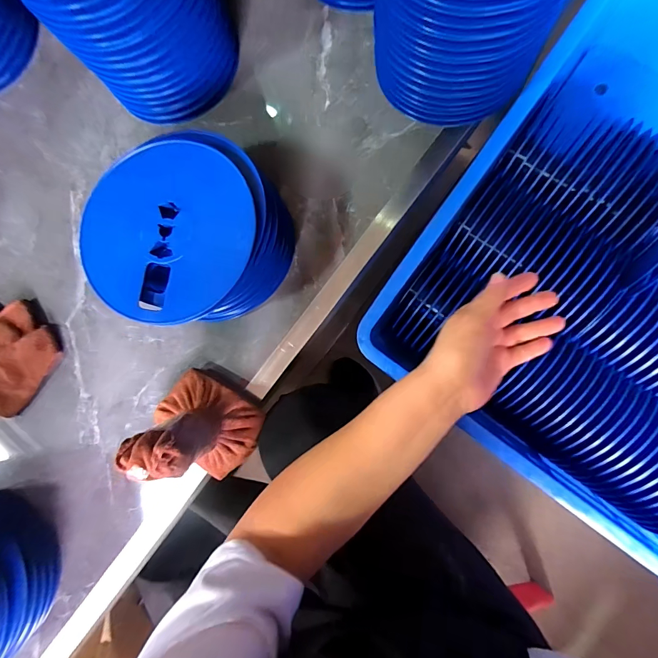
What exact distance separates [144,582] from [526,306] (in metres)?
0.574

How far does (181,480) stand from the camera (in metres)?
0.433

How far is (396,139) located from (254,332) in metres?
0.276

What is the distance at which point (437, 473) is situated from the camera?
783 millimetres

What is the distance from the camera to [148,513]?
0.435m

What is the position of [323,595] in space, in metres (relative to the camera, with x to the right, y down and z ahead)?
(-0.006, 0.290, 0.408)

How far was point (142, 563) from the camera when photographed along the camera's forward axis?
43.4 centimetres

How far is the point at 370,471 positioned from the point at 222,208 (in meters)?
0.270

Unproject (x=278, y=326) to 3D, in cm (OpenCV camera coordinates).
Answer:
(-5.9, -0.3, 44.1)

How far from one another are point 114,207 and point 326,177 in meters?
0.229

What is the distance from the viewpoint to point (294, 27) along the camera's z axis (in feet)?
1.545

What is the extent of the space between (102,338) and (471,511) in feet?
2.474

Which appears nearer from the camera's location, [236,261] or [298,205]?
[236,261]

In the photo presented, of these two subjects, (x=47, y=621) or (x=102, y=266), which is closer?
(x=102, y=266)

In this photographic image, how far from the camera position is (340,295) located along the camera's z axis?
43.1cm

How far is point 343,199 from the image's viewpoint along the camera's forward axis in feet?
1.444

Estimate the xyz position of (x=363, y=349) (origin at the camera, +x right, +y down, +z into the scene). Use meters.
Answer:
(0.045, 0.027, 0.488)

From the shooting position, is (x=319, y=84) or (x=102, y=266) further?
(x=319, y=84)

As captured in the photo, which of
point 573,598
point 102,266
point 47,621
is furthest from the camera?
point 573,598

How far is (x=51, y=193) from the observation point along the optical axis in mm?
501

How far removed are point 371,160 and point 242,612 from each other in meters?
0.436

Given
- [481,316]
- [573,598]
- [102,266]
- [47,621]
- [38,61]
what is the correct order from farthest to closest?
[573,598] → [38,61] → [47,621] → [102,266] → [481,316]

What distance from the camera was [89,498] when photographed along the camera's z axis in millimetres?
452
